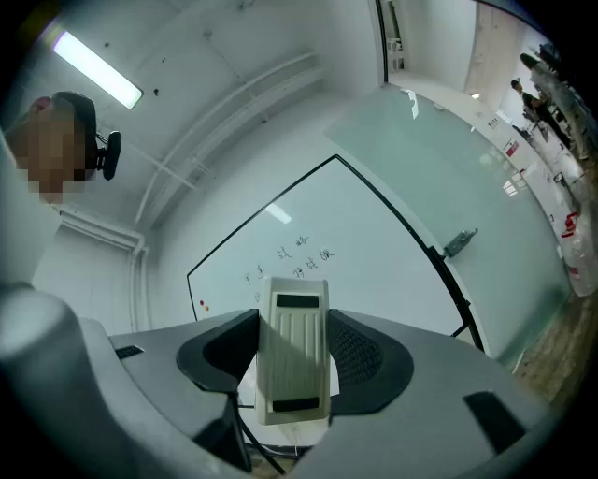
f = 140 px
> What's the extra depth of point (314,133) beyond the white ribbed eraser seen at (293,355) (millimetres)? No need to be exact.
approximately 1175 mm
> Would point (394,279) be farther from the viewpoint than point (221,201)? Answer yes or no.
no
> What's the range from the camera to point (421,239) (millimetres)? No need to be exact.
approximately 407 mm
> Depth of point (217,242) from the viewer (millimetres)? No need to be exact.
approximately 1294 mm
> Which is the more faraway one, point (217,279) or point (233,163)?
point (233,163)
